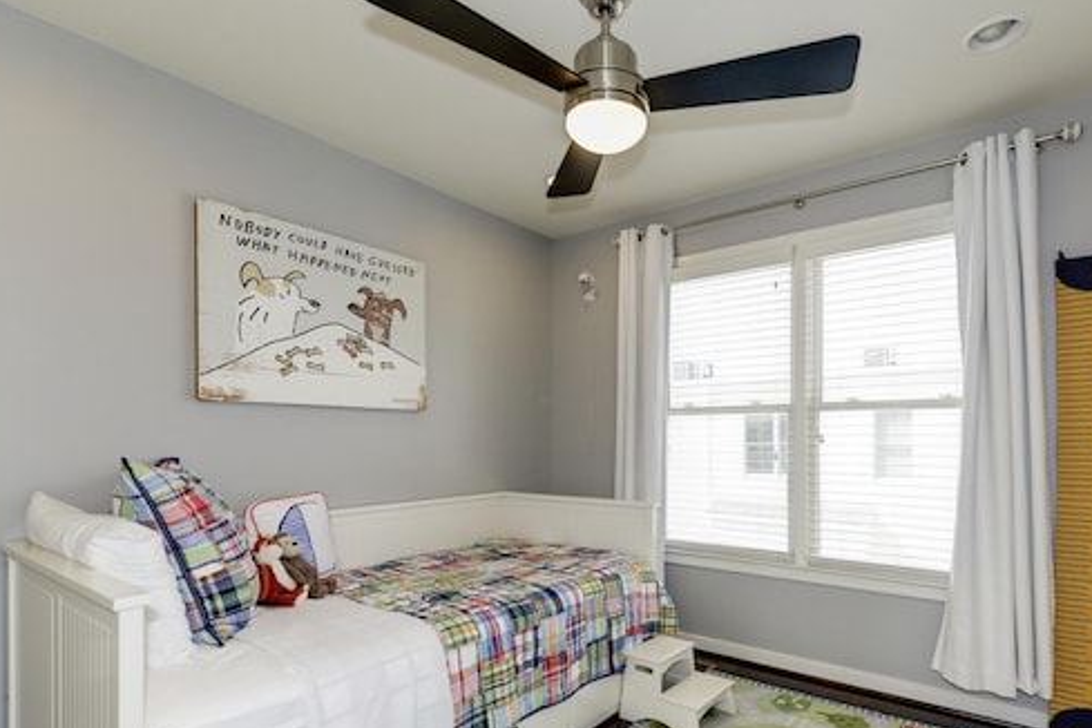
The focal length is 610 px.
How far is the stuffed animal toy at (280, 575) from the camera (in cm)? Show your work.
Opposite edges: (280, 535), (280, 606)
True span ≈ 24.0 cm
Apparent span = 606 - 535 = 71 px
Distance from the camera = focal length × true span / apparent span = 610 × 24.0 / 71 = 206.2 cm
